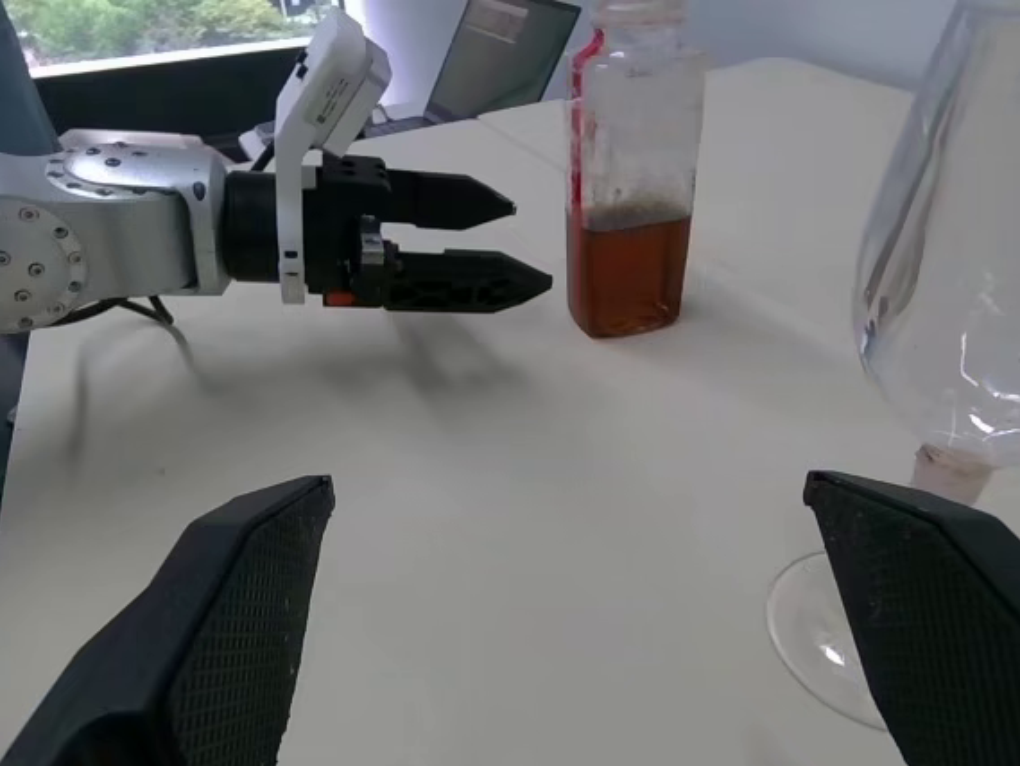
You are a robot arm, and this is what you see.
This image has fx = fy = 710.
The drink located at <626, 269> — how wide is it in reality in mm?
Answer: 59 millimeters
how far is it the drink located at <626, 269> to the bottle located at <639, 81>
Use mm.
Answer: 86 millimeters
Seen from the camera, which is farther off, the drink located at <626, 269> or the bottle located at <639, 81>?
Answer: The drink
